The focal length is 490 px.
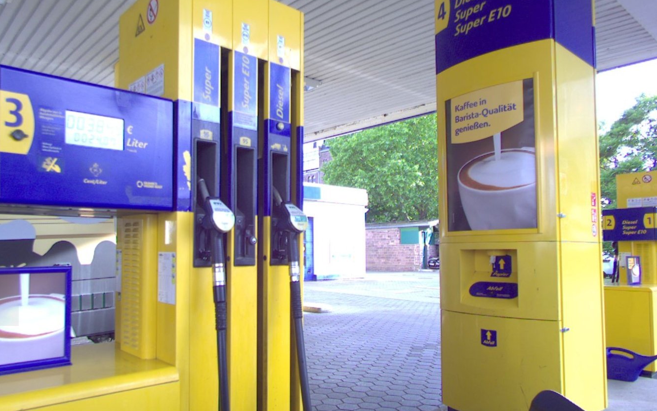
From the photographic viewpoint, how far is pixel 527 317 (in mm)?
11583

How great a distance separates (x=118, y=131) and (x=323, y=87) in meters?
0.85

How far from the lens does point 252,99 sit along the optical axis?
165 centimetres

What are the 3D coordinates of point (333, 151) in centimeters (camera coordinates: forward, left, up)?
(4482, -36, 468)

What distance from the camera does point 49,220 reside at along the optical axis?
4580 millimetres

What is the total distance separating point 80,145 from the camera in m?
1.19

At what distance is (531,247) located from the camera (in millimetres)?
3478

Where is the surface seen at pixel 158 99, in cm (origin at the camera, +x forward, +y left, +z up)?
(135, 48, 29)

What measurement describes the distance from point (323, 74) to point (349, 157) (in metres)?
38.7

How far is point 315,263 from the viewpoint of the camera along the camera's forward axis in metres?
23.5

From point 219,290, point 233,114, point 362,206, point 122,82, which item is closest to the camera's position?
point 122,82

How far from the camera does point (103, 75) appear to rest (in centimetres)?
125

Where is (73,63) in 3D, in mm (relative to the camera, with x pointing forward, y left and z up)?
(1097, 594, 320)

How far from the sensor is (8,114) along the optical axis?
48.6 inches

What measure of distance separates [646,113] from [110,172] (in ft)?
92.0

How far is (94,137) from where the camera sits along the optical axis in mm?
1217

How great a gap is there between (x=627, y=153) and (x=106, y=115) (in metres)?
28.5

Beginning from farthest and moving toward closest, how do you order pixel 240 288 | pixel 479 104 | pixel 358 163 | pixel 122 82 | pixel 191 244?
pixel 358 163
pixel 191 244
pixel 240 288
pixel 479 104
pixel 122 82

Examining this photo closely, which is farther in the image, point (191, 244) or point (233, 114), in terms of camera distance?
point (191, 244)

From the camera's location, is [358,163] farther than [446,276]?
Yes

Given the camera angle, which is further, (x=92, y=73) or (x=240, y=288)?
(x=240, y=288)

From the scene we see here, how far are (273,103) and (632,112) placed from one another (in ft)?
90.0

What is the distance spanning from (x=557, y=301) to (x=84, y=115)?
1638 centimetres
